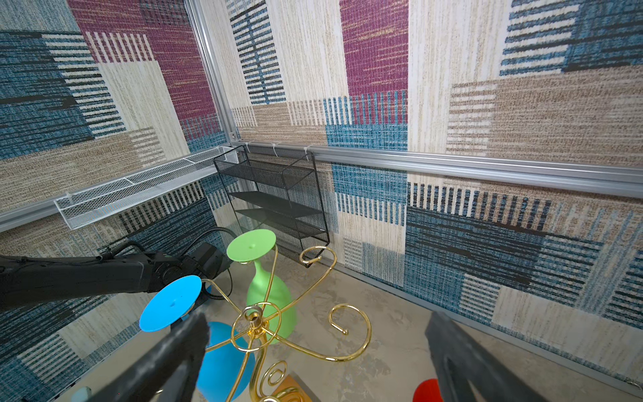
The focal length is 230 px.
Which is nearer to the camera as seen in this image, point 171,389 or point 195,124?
point 171,389

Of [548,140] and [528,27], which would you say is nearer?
[528,27]

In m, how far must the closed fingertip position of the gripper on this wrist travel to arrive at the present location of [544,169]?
0.44

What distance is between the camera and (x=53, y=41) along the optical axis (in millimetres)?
493

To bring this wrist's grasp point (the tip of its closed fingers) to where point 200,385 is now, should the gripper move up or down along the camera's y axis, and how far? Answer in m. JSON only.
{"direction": "down", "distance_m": 0.185}

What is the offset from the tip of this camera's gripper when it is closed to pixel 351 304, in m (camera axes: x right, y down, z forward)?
(0.094, 0.226, 0.542)

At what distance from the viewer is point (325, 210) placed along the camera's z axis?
74.4 cm

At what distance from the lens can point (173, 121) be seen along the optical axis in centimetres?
70.8

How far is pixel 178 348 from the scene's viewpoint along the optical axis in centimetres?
7.7

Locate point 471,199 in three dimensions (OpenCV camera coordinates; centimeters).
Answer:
(32.0, 0.1, 47.1)

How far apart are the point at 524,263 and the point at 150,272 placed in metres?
0.74

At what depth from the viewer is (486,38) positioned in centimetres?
34.9

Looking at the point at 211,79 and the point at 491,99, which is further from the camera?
the point at 211,79

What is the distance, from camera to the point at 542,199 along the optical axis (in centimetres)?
40.2

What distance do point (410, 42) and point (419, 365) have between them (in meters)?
0.61

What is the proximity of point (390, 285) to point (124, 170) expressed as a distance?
0.83 m

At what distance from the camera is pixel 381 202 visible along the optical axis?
0.61 meters

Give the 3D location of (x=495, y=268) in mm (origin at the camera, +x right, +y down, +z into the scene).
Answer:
(393, 143, 500)

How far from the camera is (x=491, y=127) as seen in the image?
396mm

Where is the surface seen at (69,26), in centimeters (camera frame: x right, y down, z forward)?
(-56.1, -36.3, 50.9)

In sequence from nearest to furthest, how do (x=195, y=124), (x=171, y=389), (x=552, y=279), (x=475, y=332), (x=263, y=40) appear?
(x=171, y=389), (x=552, y=279), (x=475, y=332), (x=263, y=40), (x=195, y=124)

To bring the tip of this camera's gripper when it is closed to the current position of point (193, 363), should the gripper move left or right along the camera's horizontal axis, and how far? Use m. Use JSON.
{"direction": "left", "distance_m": 0.048}

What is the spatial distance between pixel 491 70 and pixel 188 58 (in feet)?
2.62

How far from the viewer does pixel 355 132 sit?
557 mm

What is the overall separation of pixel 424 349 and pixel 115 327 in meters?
0.86

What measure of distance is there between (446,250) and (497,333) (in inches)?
8.30

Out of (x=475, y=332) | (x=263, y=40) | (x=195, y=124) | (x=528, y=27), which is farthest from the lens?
(x=195, y=124)
